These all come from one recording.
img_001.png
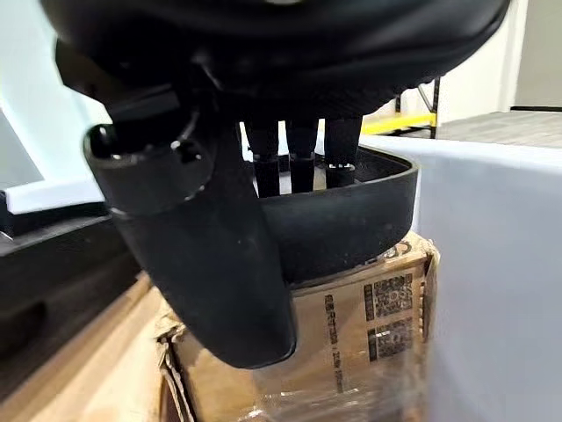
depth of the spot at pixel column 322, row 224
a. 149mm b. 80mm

b. 80mm

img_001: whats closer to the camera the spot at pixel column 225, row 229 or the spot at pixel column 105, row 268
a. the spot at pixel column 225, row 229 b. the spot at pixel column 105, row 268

a. the spot at pixel column 225, row 229

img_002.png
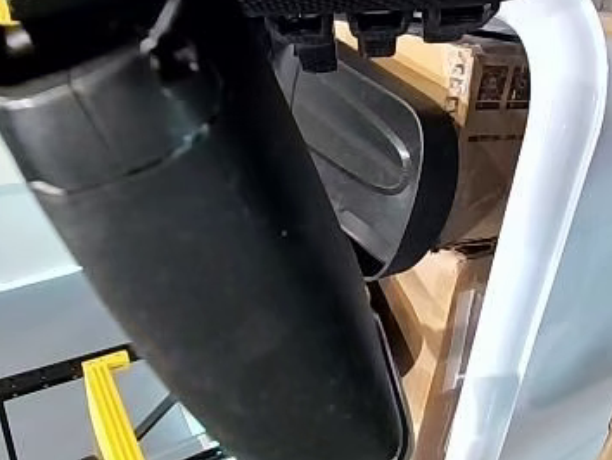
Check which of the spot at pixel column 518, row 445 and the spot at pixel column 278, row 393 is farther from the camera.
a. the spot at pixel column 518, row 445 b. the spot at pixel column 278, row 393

a. the spot at pixel column 518, row 445

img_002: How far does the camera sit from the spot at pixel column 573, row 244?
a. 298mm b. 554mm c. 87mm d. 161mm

a. 298mm

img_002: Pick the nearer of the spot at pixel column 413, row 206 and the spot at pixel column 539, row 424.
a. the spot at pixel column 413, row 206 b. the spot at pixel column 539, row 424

a. the spot at pixel column 413, row 206

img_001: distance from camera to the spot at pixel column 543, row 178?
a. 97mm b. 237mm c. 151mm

a. 97mm

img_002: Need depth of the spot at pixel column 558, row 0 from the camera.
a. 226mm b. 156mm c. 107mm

a. 226mm

